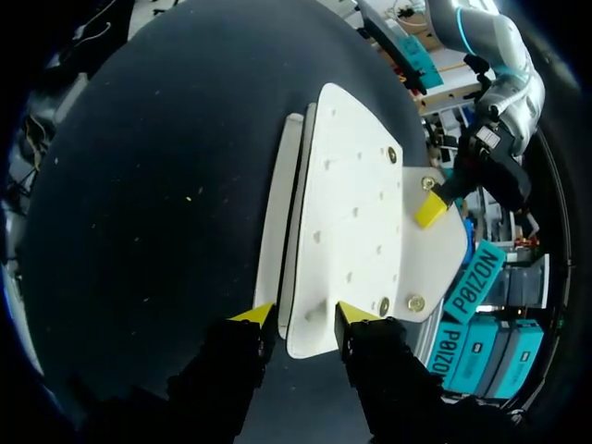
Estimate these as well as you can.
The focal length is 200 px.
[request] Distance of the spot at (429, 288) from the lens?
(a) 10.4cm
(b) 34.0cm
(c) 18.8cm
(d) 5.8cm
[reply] c
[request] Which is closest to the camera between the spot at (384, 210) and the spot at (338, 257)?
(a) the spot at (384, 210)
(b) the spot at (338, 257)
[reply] b
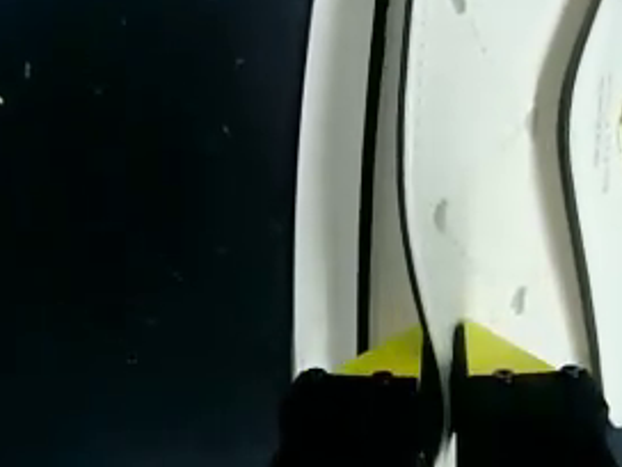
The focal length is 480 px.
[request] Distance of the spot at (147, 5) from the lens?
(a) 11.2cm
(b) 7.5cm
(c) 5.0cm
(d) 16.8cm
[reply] a
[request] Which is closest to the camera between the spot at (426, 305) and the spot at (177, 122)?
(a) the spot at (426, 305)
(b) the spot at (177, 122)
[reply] a
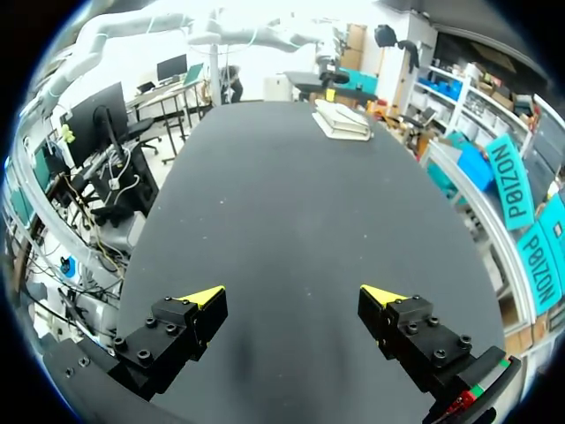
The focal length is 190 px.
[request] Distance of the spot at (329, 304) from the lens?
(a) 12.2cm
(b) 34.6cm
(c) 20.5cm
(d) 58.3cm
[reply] c
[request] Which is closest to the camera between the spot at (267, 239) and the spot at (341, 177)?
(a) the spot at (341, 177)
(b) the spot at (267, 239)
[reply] b
